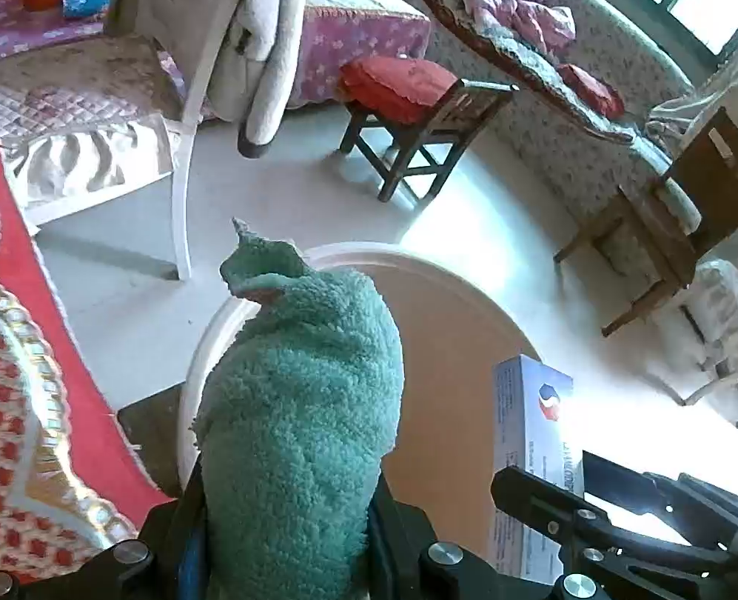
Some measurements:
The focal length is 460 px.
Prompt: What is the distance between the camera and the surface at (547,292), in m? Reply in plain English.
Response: The range from the camera to the surface at (547,292) is 1.577 metres.

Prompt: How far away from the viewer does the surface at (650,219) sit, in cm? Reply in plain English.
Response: The estimated depth of the surface at (650,219) from the camera is 146.2 centimetres.

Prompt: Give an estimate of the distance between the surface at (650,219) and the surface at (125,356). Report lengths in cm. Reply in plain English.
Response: From the surface at (650,219) to the surface at (125,356) it is 174.8 centimetres.

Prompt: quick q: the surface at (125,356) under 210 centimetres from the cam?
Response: yes

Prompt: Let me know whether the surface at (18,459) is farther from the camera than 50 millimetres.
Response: yes

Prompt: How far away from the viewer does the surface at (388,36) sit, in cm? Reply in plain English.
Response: The distance from the camera to the surface at (388,36) is 148.7 centimetres.

